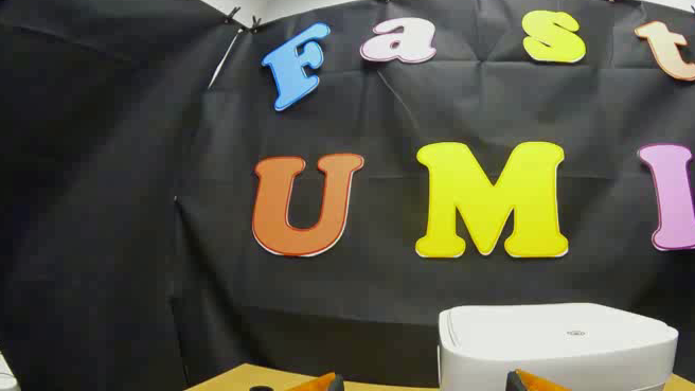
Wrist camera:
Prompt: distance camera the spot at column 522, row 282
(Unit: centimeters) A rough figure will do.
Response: Seen from the camera, the spot at column 522, row 282 lies at a depth of 63 cm.

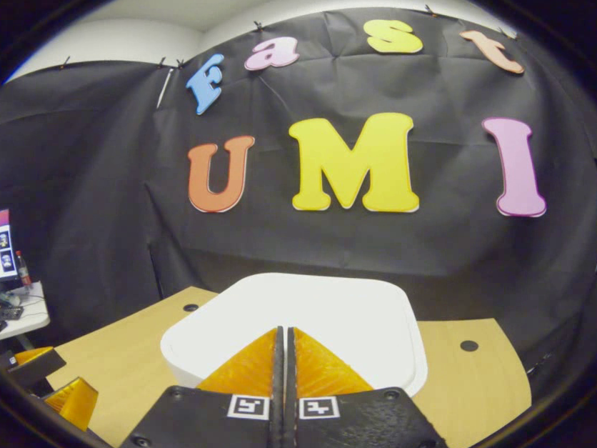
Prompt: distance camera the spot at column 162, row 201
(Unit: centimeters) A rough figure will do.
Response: Seen from the camera, the spot at column 162, row 201 lies at a depth of 91 cm.

